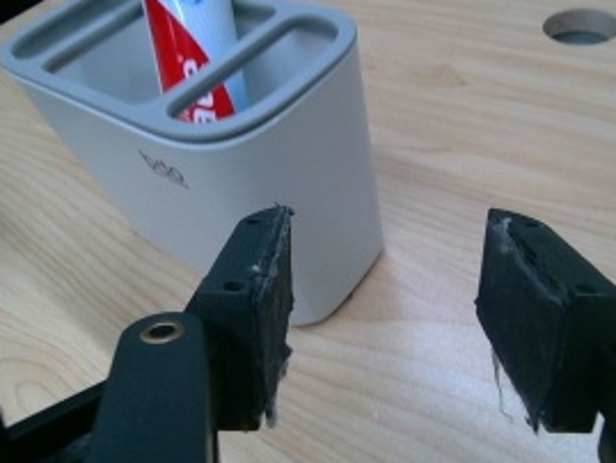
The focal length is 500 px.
Taking depth into account, the spot at (594, 113) and the spot at (337, 328) are 19.2 centimetres apart.
Along the camera's viewing axis, the spot at (335, 115) is 16.3 centimetres out.
The estimated depth of the spot at (65, 168) from the camera is 35.0 centimetres.
